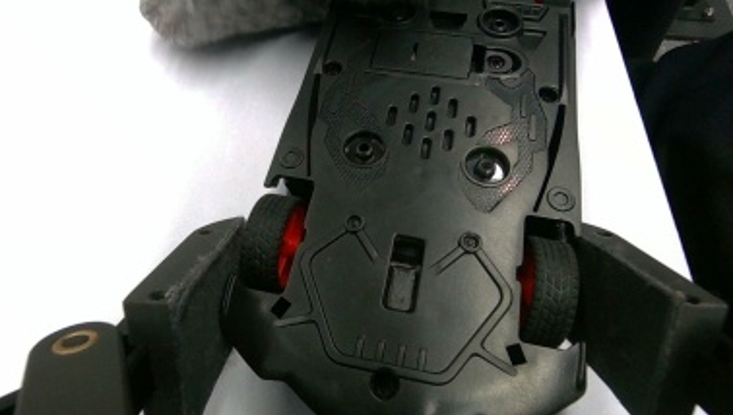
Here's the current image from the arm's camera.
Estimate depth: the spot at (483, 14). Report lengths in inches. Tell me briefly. From the viewpoint of this photo, the spot at (483, 14) is 4.2 inches away.
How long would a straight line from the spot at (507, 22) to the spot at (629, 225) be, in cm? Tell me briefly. Taking depth into account, the spot at (507, 22) and the spot at (629, 225) are 6.8 centimeters apart.
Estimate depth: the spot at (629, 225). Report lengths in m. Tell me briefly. In camera coordinates, the spot at (629, 225) has a depth of 0.123 meters.
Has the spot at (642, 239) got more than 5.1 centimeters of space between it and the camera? Yes.
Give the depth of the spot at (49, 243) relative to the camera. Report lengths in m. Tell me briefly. In camera coordinates, the spot at (49, 243) has a depth of 0.118 meters.
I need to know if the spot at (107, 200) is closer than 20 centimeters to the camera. Yes.
